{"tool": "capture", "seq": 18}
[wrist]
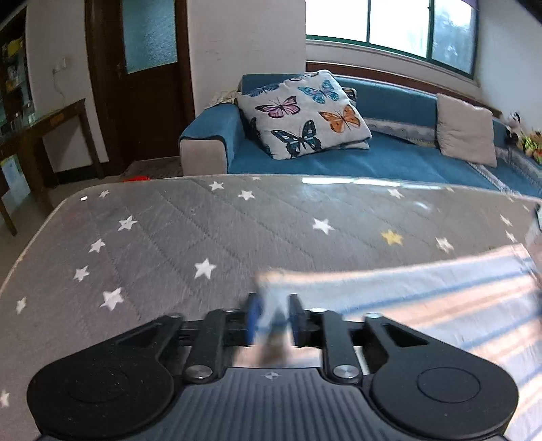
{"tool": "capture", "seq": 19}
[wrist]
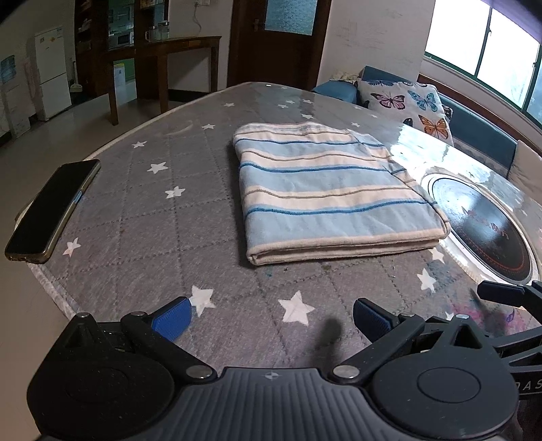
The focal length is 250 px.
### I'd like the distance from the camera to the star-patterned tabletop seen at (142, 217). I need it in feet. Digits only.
0.7

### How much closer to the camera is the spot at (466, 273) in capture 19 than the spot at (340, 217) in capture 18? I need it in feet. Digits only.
0.3

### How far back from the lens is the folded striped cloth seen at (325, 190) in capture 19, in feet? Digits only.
0.8

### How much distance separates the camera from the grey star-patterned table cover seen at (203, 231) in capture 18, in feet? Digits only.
0.9

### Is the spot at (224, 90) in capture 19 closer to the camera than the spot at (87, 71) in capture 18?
yes

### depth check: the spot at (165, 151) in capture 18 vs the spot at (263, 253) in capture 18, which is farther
spot at (165, 151) in capture 18

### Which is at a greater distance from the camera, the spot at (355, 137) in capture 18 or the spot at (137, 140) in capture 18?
spot at (137, 140) in capture 18

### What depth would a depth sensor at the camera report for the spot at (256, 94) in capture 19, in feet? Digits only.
1.7

